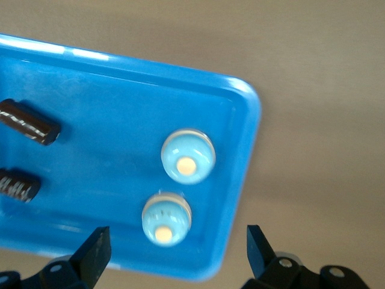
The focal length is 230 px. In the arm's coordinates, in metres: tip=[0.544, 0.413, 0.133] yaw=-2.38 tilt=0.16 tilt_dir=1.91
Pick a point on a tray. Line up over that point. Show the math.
Tray: pixel (120, 115)
Going straight down, the gripper lands at: (188, 177)
Gap right in the image ≈ -0.084 m
Gap up in the image ≈ 0.064 m
Image right, in the arm's axes = (cos(yaw), sin(yaw)) = (cos(-2.38), sin(-2.38)) = (-0.724, -0.690)
Image up, in the arm's axes = (-sin(yaw), cos(yaw)) = (0.690, -0.724)
Move = gap right * image right + gap up * image up = -0.084 * (-0.724, -0.690) + 0.064 * (0.690, -0.724) = (0.105, 0.012) m
Target = tip + move = (0.544, 0.413) + (0.105, 0.012) = (0.649, 0.425) m
Length of the move = sqrt(0.105^2 + 0.012^2) = 0.106 m
Lined up to begin with (within 0.02 m)? 0.106 >= 0.02, so no
